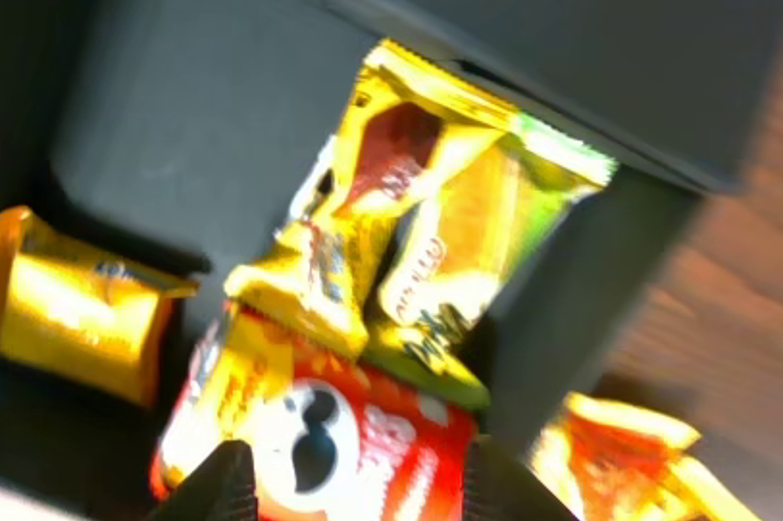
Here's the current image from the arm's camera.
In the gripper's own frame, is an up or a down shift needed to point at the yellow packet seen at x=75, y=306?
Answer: down
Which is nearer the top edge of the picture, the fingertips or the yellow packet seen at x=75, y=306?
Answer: the yellow packet seen at x=75, y=306
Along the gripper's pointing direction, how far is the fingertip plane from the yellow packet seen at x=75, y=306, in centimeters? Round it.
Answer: about 13 cm
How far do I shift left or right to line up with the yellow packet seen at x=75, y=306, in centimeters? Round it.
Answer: left by 10 cm
